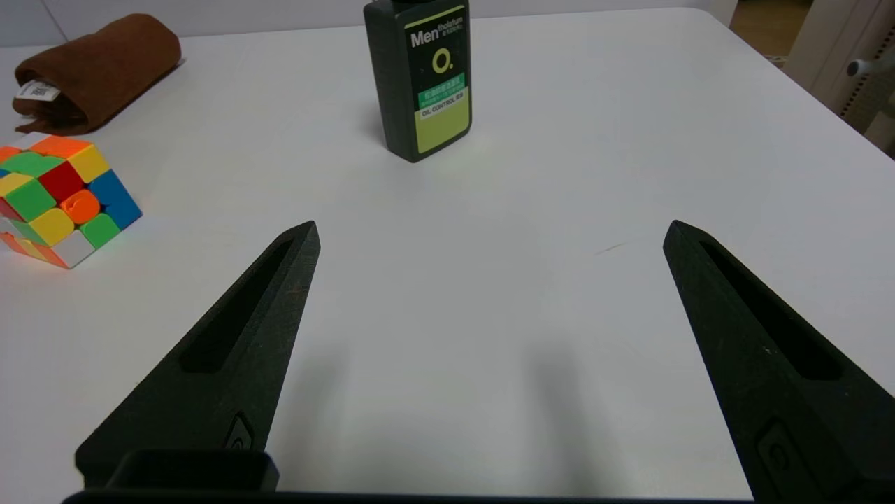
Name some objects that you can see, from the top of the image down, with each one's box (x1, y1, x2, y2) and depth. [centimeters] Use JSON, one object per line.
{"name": "dark green bottle", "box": [364, 0, 472, 162], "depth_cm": 28.5}
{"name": "rolled brown towel", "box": [13, 14, 181, 135], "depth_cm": 40.2}
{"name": "colorful puzzle cube", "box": [0, 133, 142, 269], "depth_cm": 25.8}

